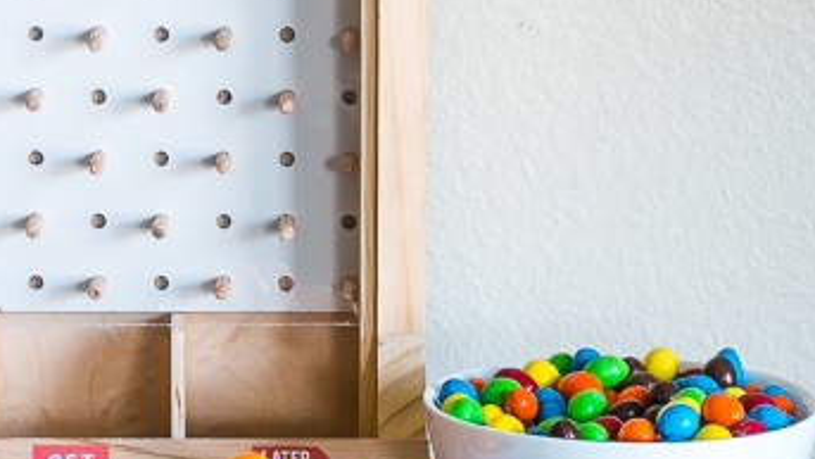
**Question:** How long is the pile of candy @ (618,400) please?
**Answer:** 0.14 m

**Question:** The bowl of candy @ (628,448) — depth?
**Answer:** 1.30 m

